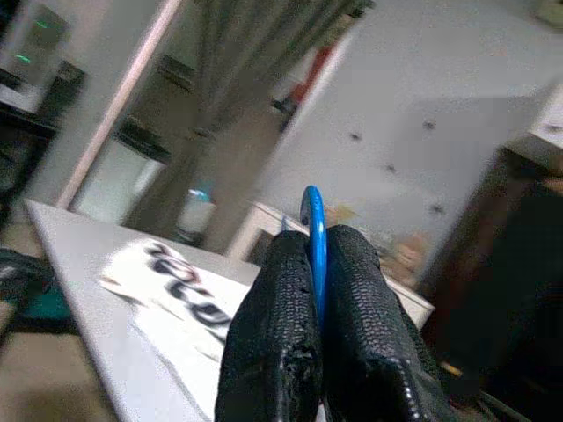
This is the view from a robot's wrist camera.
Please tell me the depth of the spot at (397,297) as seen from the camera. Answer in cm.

6.9 centimeters from the camera.

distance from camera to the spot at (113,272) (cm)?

Around 57.8 centimeters.

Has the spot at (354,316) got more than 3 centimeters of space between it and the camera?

yep

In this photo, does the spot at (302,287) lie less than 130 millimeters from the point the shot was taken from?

yep

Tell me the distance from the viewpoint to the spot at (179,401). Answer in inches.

15.6 inches.

